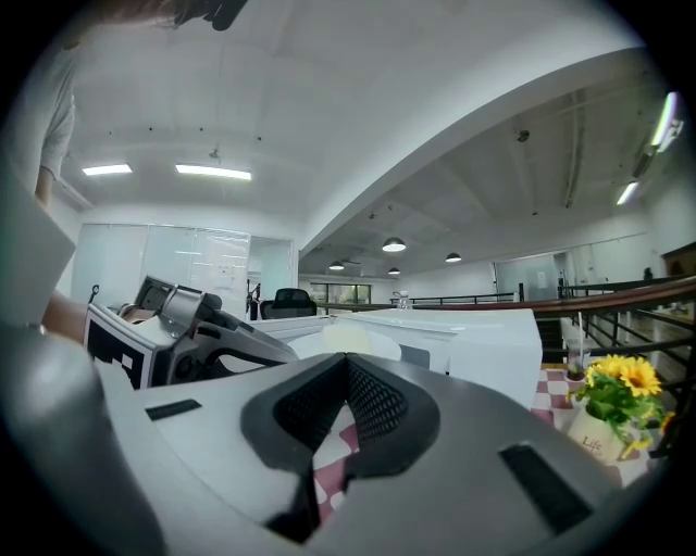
Q1. Guess how far the spot at pixel (261, 270) is from the lens. Answer in m. A rough figure will do.
A1. 3.4 m.

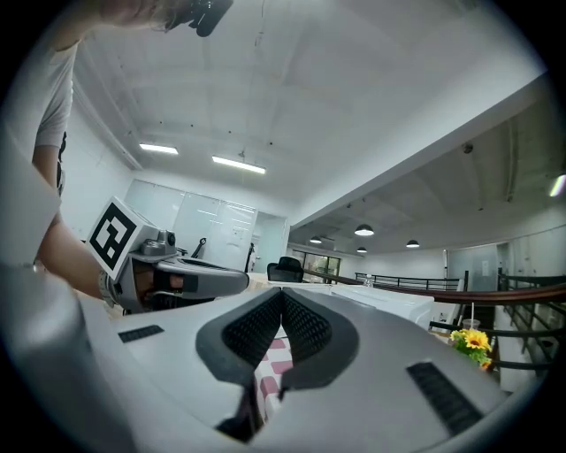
Q2. Guess how far the spot at pixel (314, 180) is from the lens. Answer in m. A rough figure will do.
A2. 3.2 m.

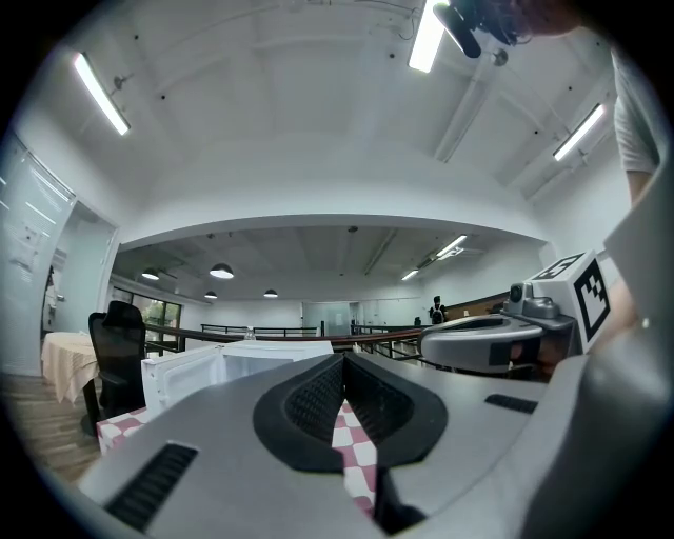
Q3. Guess how far the spot at pixel (353, 207) is from the lens. Answer in m. A rough figure will do.
A3. 1.6 m.

